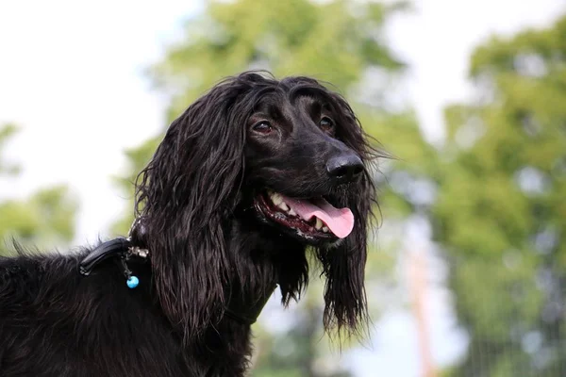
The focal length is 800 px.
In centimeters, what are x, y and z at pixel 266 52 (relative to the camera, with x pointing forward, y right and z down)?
(2109, -43, -359)

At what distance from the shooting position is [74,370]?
312 centimetres

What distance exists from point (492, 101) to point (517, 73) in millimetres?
1294

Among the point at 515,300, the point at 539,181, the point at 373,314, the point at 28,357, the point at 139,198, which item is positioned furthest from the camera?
the point at 539,181

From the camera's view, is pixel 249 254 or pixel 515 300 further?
pixel 515 300

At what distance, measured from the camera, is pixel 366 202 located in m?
4.03

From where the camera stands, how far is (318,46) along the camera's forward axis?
66.6 ft

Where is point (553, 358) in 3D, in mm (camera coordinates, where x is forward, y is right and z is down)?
(13953, 4708, 2966)

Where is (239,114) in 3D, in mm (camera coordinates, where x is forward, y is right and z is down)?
(3717, -204, -344)

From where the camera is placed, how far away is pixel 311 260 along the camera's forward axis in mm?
3979

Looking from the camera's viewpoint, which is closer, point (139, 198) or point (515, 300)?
point (139, 198)

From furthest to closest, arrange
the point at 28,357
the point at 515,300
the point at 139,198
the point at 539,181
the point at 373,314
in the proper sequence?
the point at 539,181 > the point at 373,314 > the point at 515,300 > the point at 139,198 > the point at 28,357

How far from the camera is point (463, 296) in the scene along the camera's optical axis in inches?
634

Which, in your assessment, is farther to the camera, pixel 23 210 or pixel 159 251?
pixel 23 210

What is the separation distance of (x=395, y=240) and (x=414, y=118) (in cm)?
395

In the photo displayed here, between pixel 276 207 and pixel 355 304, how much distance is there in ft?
2.25

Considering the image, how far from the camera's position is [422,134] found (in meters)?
22.3

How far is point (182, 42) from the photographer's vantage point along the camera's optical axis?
21.1 metres

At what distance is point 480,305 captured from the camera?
15.5 m

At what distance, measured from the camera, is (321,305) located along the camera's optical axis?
1947 cm

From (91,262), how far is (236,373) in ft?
2.67

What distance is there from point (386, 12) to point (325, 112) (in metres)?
19.1

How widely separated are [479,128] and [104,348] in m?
23.8
